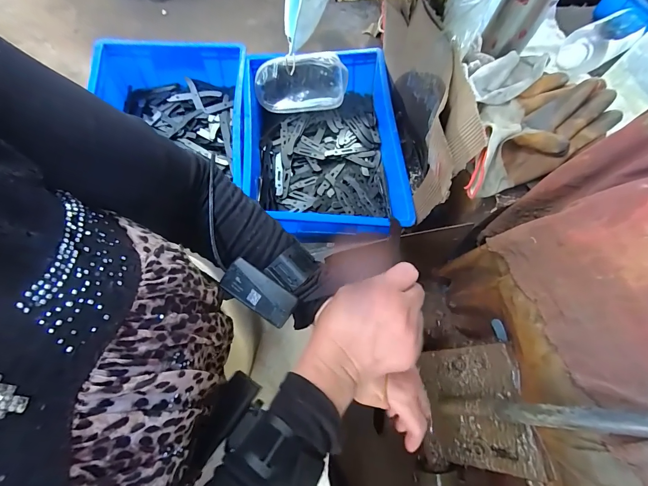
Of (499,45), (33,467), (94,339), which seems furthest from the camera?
(499,45)

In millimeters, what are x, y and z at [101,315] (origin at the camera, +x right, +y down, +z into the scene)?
(-128, 42, 186)

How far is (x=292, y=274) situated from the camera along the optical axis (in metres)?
0.313

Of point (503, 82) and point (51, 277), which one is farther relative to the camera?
point (503, 82)

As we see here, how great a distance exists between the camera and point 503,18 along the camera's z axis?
0.461 metres

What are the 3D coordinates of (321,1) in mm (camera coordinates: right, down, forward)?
(-3, -320, 428)

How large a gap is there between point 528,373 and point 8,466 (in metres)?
0.443

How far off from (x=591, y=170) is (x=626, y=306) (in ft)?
0.508

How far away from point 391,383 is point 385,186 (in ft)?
1.413

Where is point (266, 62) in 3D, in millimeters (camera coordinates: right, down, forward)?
(-122, -380, 681)

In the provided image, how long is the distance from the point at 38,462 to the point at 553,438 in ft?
1.439

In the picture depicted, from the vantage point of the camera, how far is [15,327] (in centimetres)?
15.6

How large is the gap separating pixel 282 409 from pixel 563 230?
320 mm

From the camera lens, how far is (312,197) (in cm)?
66.0

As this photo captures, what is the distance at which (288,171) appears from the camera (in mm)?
684

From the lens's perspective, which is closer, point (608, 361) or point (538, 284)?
point (608, 361)

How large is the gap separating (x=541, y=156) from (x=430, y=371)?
1.128ft

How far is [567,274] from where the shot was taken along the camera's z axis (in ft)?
1.067

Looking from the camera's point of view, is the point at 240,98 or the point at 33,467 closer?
the point at 33,467

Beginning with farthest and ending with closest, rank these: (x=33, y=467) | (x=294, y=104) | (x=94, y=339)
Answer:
1. (x=294, y=104)
2. (x=94, y=339)
3. (x=33, y=467)

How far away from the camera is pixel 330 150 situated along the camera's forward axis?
69.0cm

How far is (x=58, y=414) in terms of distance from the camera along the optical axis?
0.164m

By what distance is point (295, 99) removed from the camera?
0.724 meters
